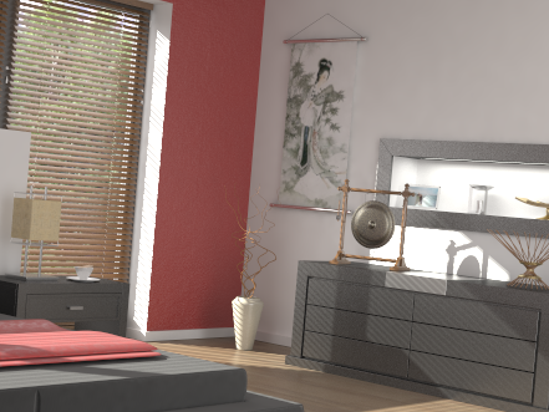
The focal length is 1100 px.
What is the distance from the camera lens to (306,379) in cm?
593

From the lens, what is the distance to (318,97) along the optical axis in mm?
7093

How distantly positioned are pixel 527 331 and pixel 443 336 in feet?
1.63

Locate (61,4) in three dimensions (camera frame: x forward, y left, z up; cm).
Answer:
(662, 124, 118)

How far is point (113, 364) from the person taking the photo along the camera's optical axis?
4.05 meters

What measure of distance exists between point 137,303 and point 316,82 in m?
1.80

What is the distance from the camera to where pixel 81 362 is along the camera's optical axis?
13.2ft

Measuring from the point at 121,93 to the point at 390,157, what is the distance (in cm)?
171

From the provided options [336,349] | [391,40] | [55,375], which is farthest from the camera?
[391,40]

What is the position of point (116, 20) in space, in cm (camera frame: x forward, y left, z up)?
(682, 96, 113)

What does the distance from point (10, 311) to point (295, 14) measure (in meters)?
2.84

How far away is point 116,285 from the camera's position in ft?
19.8

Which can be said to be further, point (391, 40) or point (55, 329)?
point (391, 40)

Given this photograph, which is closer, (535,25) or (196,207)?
(535,25)

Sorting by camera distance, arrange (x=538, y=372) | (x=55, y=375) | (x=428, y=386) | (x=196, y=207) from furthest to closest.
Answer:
(x=196, y=207), (x=428, y=386), (x=538, y=372), (x=55, y=375)

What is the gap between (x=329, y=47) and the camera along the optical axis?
7045 millimetres

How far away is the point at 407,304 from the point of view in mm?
5844

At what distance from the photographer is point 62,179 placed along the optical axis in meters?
6.65

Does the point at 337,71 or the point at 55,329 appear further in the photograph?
the point at 337,71

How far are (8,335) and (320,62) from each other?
345 cm

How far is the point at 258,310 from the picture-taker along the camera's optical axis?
6.82m

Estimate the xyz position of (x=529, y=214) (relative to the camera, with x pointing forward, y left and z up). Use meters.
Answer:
(6.27, -1.47, -0.05)

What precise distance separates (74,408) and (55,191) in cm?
317
